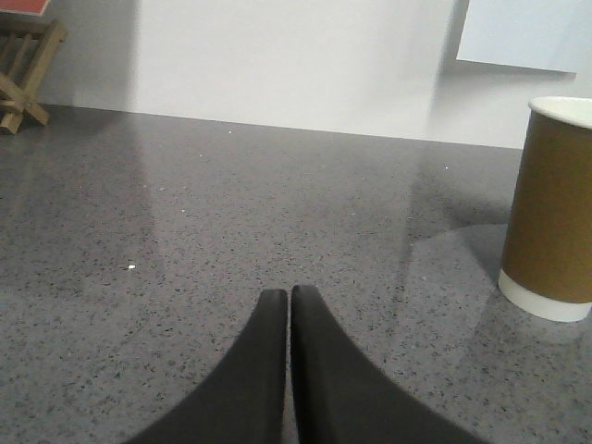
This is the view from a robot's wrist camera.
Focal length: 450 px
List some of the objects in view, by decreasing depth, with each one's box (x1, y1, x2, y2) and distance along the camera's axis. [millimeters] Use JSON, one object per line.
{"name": "wooden stand", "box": [0, 20, 67, 134], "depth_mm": 618}
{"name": "brown paper cup", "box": [499, 97, 592, 322], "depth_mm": 287}

